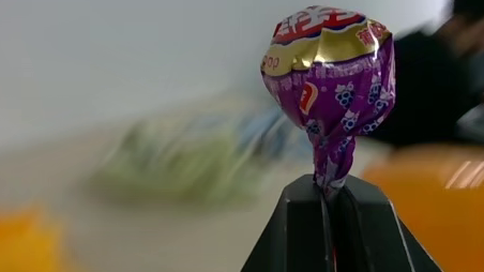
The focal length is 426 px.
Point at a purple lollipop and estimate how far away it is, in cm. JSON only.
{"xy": [328, 74], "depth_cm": 8.1}
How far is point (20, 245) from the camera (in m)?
0.303
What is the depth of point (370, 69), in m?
0.083
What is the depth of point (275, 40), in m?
0.091
